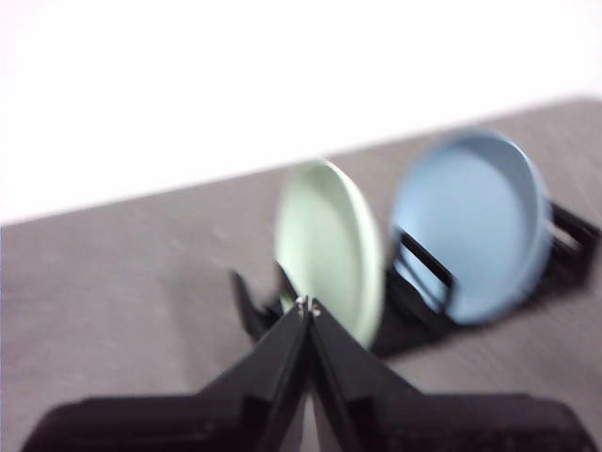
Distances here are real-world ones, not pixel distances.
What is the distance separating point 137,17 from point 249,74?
194 mm

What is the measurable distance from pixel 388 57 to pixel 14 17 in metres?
0.62

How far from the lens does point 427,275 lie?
1.684ft

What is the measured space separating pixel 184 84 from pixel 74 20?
177 millimetres

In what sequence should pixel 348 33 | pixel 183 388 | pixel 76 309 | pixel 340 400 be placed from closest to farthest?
pixel 340 400
pixel 183 388
pixel 76 309
pixel 348 33

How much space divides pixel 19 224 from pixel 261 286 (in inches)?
18.20

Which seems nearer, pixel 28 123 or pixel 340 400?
pixel 340 400

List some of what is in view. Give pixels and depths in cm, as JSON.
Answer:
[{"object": "rack", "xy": [413, 321], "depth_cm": 47.4}, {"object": "green plate", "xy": [328, 249], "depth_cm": 44.6}]

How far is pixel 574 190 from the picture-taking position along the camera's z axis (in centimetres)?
67.7

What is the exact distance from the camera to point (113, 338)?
49.3 cm

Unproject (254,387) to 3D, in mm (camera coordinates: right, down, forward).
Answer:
(-10, 30, 81)

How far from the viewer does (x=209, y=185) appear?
0.80 metres

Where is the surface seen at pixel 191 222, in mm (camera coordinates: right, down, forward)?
(-189, -6, 690)

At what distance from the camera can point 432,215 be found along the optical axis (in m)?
0.53

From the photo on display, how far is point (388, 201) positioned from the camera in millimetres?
696

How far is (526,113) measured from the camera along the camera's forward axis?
942mm

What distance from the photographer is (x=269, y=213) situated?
2.292 feet

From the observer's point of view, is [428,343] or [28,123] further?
[28,123]
